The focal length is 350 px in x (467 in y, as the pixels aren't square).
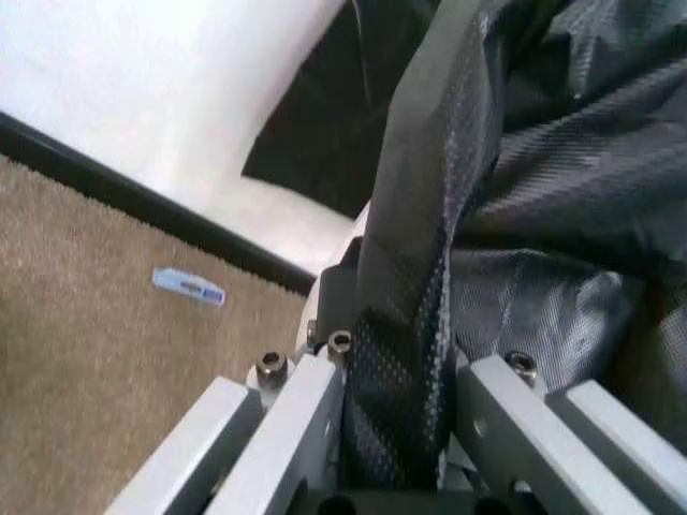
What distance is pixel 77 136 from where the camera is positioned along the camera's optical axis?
0.398m

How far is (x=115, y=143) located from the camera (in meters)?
0.407

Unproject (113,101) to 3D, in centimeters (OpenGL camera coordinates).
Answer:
(-24.4, 12.7, -36.9)

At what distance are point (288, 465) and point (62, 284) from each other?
18.32 inches

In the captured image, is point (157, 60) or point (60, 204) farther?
point (60, 204)

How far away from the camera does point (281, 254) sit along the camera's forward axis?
0.586m

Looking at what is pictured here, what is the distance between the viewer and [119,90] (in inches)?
14.16

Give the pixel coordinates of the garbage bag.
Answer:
(537, 161)

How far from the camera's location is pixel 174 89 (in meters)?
0.364

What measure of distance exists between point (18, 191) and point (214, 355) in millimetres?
273

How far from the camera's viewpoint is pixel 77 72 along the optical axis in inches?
13.50

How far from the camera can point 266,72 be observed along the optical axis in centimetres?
35.9

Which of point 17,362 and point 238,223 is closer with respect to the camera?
point 17,362

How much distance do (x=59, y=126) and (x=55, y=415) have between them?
0.238m

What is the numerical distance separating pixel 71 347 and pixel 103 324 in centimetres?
3.7

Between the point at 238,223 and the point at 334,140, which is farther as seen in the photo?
the point at 238,223

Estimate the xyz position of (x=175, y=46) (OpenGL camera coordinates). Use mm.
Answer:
(-160, 155, -333)

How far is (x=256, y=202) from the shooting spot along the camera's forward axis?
495 mm
